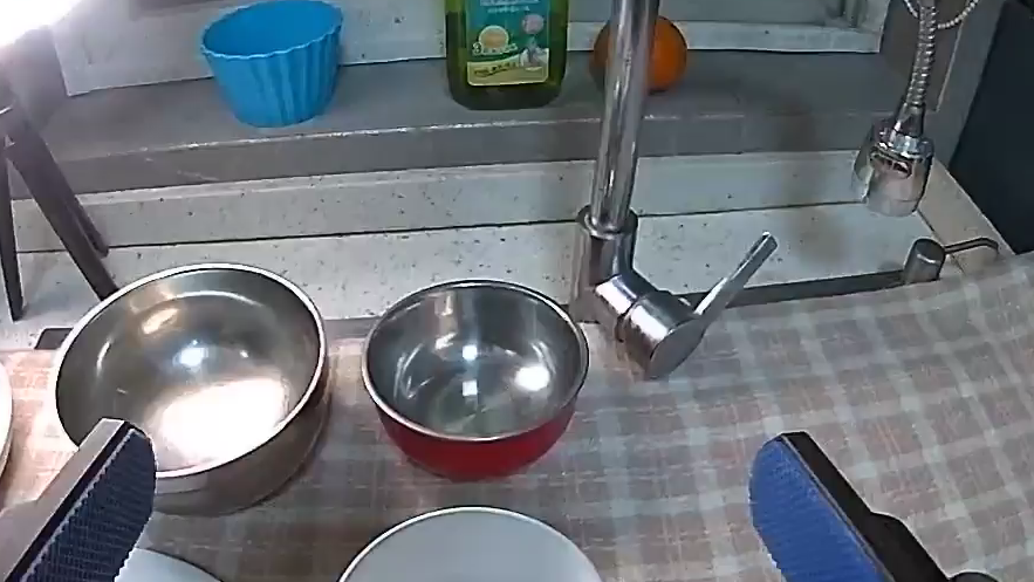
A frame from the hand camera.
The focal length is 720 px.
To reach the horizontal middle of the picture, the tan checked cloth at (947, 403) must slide left.
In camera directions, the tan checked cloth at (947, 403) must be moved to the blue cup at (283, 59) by 42.6cm to the left, 22.8cm up and 13.0cm forward.
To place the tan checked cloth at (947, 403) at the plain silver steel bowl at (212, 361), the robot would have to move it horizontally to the left in the image.
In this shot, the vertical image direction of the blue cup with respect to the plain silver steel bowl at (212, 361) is up.
